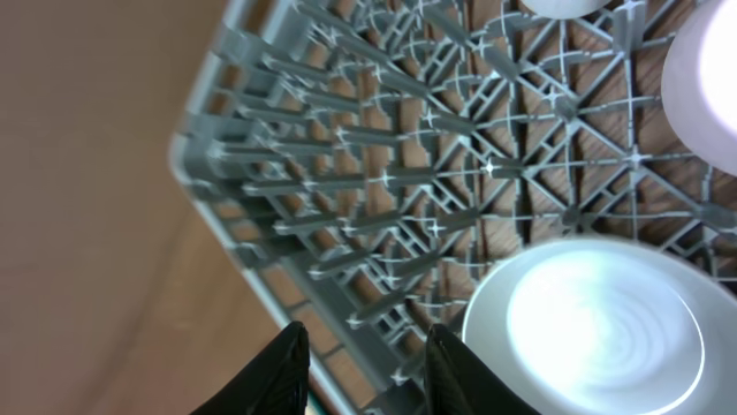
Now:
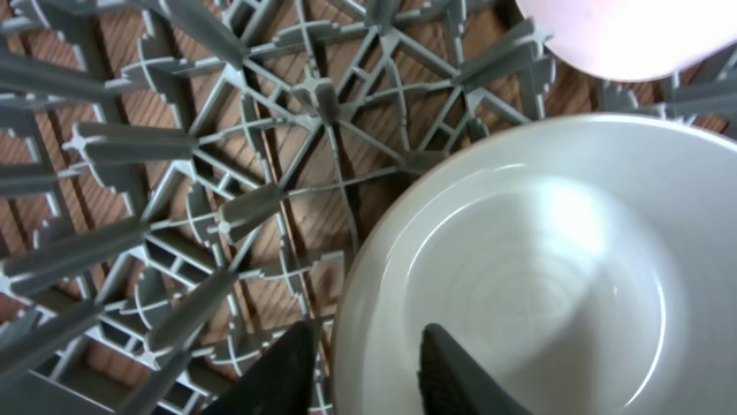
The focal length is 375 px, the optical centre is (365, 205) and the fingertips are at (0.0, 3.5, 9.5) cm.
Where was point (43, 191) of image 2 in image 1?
[358, 188]
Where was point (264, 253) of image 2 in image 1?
[461, 248]
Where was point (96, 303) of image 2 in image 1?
[368, 251]
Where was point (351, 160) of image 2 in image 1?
[533, 201]
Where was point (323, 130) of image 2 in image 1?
[513, 180]
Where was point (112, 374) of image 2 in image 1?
[365, 293]
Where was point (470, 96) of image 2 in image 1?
[633, 173]
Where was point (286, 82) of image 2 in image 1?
[496, 146]
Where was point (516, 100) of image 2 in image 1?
[690, 180]
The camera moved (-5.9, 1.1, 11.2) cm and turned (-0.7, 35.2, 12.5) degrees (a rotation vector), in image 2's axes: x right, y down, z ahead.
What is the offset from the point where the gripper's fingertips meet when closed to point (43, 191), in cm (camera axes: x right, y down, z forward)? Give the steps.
Match in image 1: (358, 188)
Lens distortion: too large to triangulate
Estimated depth ≈ 19.0 cm
Right of the camera ≈ -16.5 cm
Down from the camera ≈ -0.7 cm
From the fingertips = (right, down, depth) − fingertips = (-16.5, -0.7, 19.0) − (0.0, 3.5, 9.5) = (-16.5, -4.2, 9.5) cm
Between the fingers? no
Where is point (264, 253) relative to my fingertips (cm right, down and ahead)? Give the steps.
Match in image 1: (461, 248)
Lens distortion: small
With the camera's turn undone = (461, 248) rotated by (0.7, -35.2, -12.5) degrees = (231, 248)
Parallax in x = 231 − 264 = -33 px
Pixels from centre = 231 − 365 = -134 px
Depth = (focal length × move right − pixels from centre × move ahead) ÷ parallax = (375 × (-5.9) − (-134) × 11.2) ÷ (-33) = (-2212.5 − (-1500.8)) ÷ (-33) = -711.7 ÷ (-33) = 21.6 cm
Right of the camera = (x − centre x) × depth ÷ focal length = (264 − 365) × 21.6 ÷ 375 = -5.8 cm
Down from the camera = (y − centre y) × depth ÷ focal length = (253 − 205) × 21.6 ÷ 375 = 2.8 cm
From the fingertips = (right, down, depth) − fingertips = (-5.8, 2.8, 21.6) − (0.0, 3.5, 9.5) = (-5.8, -0.7, 12.1) cm
Between the fingers? no
